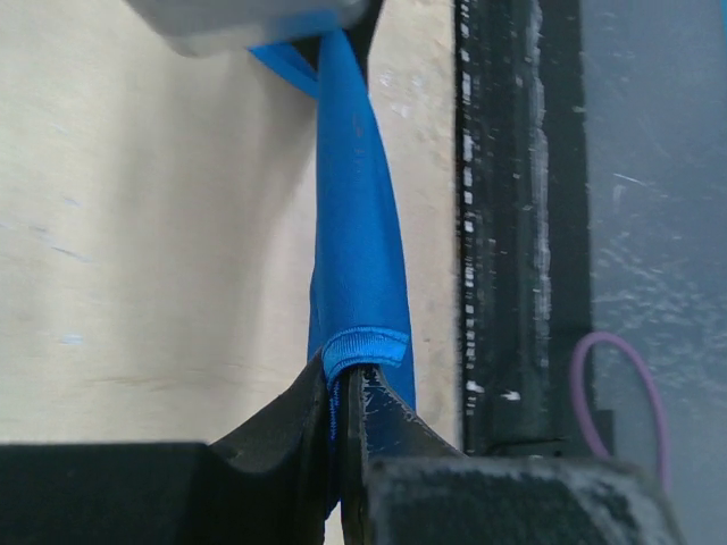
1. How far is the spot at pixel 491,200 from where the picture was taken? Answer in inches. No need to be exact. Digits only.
14
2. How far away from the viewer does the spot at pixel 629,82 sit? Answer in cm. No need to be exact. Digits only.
41
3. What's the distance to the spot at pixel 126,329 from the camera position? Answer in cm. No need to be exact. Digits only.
25
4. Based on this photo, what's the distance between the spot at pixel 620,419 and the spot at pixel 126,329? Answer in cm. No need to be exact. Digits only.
35
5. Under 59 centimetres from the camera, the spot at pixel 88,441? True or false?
True
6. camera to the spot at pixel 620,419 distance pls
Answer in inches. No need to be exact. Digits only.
15
